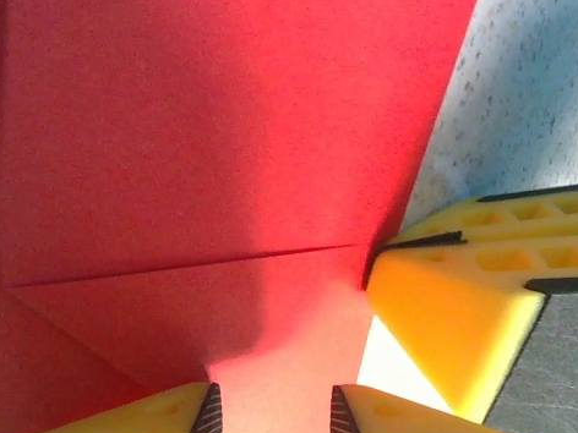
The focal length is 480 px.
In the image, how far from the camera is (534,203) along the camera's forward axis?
5.05 inches

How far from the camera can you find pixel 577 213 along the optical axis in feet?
0.411

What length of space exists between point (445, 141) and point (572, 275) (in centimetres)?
4.8

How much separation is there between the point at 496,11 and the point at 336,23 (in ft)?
0.193

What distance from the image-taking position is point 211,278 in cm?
8.5

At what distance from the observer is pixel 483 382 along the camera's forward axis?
0.314 ft

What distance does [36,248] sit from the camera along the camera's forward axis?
0.201 ft

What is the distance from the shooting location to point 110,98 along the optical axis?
61mm

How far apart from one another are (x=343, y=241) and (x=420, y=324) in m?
0.025

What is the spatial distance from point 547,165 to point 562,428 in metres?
0.121

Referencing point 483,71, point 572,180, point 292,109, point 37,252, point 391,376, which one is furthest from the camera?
point 572,180

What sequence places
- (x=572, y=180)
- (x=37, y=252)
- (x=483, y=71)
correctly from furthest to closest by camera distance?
(x=572, y=180) > (x=483, y=71) > (x=37, y=252)

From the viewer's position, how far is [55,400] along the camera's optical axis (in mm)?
72

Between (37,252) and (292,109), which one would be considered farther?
(292,109)

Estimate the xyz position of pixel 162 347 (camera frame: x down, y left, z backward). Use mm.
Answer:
(24, 23, -83)

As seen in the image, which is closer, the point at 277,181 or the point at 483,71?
the point at 277,181

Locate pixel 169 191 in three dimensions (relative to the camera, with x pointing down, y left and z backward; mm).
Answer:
(-4, 18, -73)

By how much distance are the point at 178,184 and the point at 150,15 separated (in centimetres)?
2.4

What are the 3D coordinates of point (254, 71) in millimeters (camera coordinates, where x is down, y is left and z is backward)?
(-23, 6, -76)

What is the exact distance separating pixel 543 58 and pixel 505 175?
3.8cm

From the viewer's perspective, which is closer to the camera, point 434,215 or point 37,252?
point 37,252

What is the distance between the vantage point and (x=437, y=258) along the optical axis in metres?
0.110

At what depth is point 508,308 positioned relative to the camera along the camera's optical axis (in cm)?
8.9
